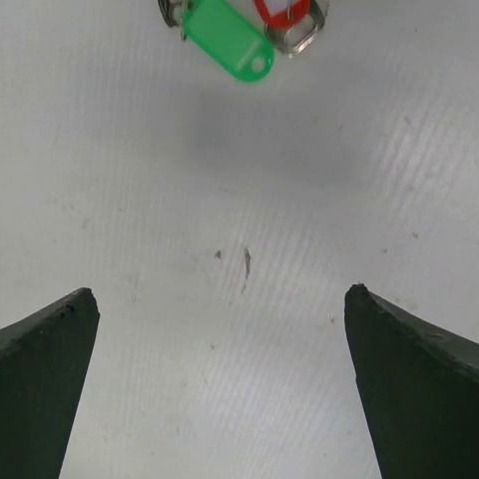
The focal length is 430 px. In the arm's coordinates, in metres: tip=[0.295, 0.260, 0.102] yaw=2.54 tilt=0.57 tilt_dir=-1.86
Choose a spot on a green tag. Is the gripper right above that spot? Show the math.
Green tag: pixel (224, 34)
Where the gripper would land: (252, 224)
Error right in the picture: about -0.013 m
Error up in the picture: about 0.090 m
Picture right, in the arm's axes = (cos(yaw), sin(yaw)) = (cos(2.54), sin(2.54)) = (-0.824, 0.566)
Picture up, in the arm's axes = (-sin(yaw), cos(yaw)) = (-0.566, -0.824)
Move = error right * picture right + error up * picture up = -0.013 * (-0.824, 0.566) + 0.090 * (-0.566, -0.824) = (-0.040, -0.082) m
Target = tip + move = (0.295, 0.260) + (-0.040, -0.082) = (0.255, 0.178) m
Distance to move = sqrt((-0.040)^2 + (-0.082)^2) = 0.091 m
Lined up (within 0.02 m)? 0.091 >= 0.02, so no
